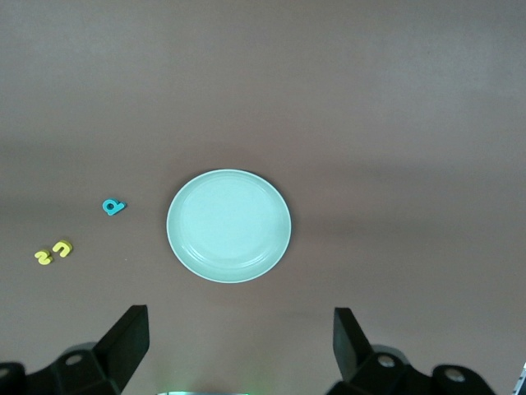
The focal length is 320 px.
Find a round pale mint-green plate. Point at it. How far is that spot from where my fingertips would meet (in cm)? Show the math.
Where the fingertips would meet: pixel (244, 314), depth ≈ 16.4 cm
Round pale mint-green plate: pixel (228, 226), depth ≈ 53.2 cm
Forward = object depth − fingertip depth = 53.2 − 16.4 = 36.8 cm
Right of the fingertips ≈ -4.9 cm
Down from the fingertips ≈ -1.3 cm
Distance = √(forward² + right² + down²) = √(36.8² + (-4.9)² + (-1.3)²) = 37.1 cm
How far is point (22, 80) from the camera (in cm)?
44.9
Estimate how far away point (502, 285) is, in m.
0.593
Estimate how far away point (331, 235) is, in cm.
54.8
